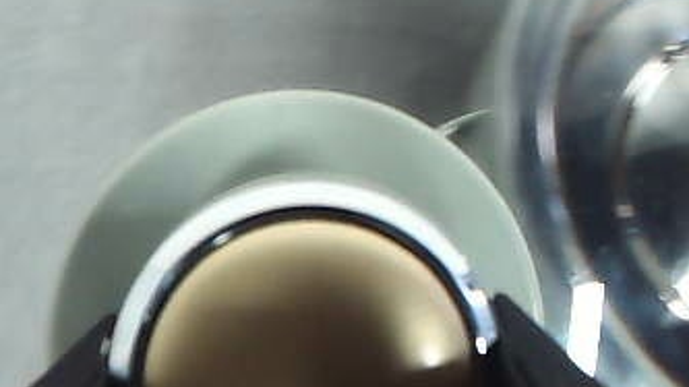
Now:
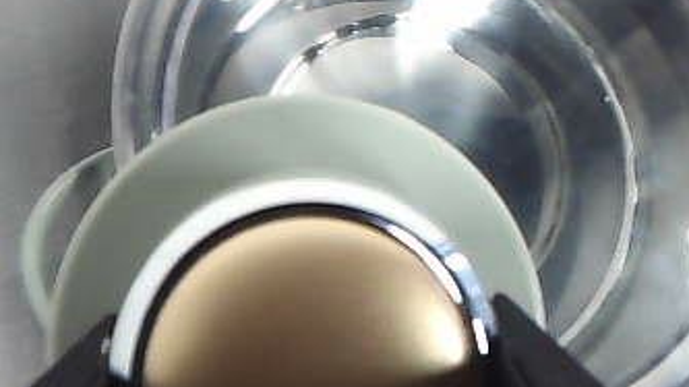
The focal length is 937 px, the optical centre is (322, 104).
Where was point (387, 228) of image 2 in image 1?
moved
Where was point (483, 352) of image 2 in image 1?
on the gripper
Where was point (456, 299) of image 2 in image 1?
moved
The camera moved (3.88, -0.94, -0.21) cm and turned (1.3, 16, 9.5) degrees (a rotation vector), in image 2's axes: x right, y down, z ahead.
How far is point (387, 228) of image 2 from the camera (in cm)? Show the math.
In image 1: it moved, so can't triangulate
Depth ≈ 10.8 cm
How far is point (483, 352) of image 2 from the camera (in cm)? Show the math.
In image 1: it moves with the camera, so can't triangulate
Depth ≈ 10.8 cm
